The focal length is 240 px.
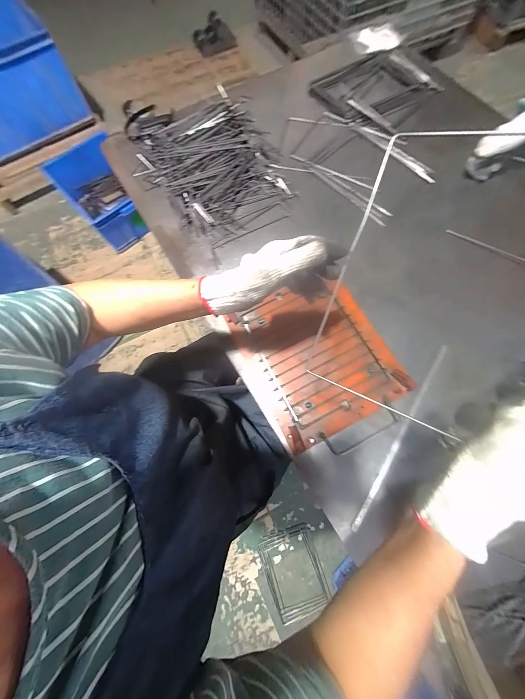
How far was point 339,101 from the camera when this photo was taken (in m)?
0.677

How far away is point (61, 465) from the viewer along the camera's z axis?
0.571 feet

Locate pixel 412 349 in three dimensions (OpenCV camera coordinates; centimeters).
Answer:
(29.1, -0.1, 47.4)

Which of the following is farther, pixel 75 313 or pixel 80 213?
pixel 80 213

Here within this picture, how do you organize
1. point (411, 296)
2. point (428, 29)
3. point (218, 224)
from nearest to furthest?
1. point (411, 296)
2. point (218, 224)
3. point (428, 29)

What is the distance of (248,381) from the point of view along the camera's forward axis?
1.516ft

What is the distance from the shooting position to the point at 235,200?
569 millimetres

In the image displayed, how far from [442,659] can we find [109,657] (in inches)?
17.70

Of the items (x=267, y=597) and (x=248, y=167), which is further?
(x=267, y=597)

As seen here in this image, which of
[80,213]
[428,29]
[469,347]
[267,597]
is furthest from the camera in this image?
[428,29]

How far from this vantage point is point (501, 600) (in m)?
0.340

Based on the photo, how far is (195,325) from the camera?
126.8 centimetres

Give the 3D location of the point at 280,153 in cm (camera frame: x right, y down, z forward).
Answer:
(4.6, -49.9, 62.1)

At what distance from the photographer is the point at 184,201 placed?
0.553m

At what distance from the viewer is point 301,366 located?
45.4 centimetres

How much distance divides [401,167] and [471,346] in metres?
0.454

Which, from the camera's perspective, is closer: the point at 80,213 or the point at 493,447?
the point at 493,447

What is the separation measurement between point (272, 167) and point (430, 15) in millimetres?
2087

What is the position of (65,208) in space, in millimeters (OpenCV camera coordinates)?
(-1160, -833, 1435)

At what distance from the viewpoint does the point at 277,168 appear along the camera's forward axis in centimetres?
60.1

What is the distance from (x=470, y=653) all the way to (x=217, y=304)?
50.8cm

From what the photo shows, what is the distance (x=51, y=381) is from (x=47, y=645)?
0.158 m

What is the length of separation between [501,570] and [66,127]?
8.444 ft
